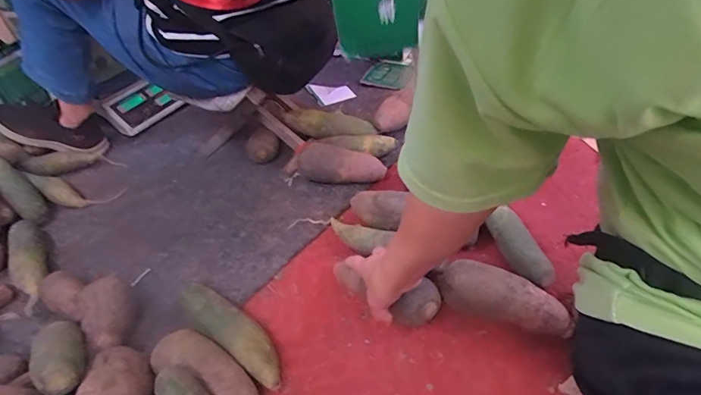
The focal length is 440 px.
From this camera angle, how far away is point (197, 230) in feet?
2.82

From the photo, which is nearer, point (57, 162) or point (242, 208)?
point (242, 208)

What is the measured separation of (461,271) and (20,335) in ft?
2.29

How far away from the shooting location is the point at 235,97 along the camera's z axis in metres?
0.84

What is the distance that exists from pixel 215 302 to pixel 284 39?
0.45 meters

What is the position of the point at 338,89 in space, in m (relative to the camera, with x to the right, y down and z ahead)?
(-0.032, -0.297, 1.212)

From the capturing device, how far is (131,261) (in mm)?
816

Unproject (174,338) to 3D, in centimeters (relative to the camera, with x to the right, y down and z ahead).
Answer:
(-23.1, 18.6, 60.4)

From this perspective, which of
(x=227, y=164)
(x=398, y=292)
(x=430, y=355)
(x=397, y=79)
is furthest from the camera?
(x=397, y=79)

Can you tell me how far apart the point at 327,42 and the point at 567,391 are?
2.354 ft

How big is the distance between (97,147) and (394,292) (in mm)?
894

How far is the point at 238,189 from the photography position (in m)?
0.94

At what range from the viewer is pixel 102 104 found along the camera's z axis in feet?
3.65

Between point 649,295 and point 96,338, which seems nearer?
point 649,295

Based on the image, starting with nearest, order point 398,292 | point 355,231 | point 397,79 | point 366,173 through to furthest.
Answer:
point 398,292 → point 355,231 → point 366,173 → point 397,79

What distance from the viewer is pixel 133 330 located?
0.69 meters

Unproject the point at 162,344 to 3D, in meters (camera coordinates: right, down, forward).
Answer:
(-0.244, 0.191, 0.596)

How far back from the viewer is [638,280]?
0.27m

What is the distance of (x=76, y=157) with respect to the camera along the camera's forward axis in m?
1.06

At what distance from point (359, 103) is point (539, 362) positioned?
786 mm

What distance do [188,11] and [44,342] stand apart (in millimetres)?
516

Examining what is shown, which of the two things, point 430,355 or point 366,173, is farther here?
point 366,173

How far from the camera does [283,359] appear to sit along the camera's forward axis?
2.071 feet
